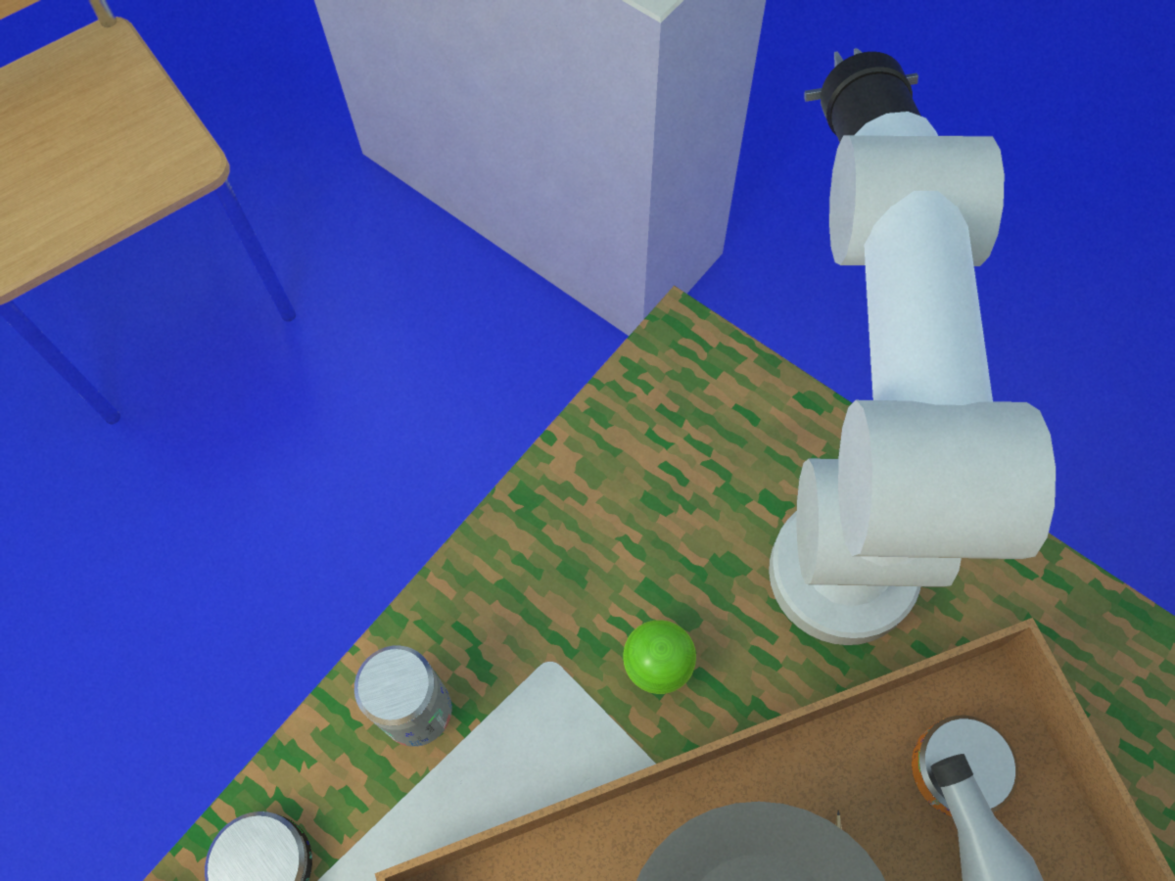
The can near (979, 753) appears at a camera distance of 95 centimeters.
The ball near (659, 657) lies at roughly 96 centimeters from the camera.
Looking at the spot at (709, 646) and the spot at (929, 153), the camera sits closer to the spot at (929, 153).
From where the picture was taken, the spot at (380, 867) is about 96 centimeters away.
Ranking the spot at (1019, 761) and the spot at (358, 512) by depth, the farther comes out as the spot at (358, 512).
Relative to the camera, the spot at (587, 35) sits at a depth of 148 centimeters.
The spot at (725, 878) has a depth from the camera of 87 centimeters.
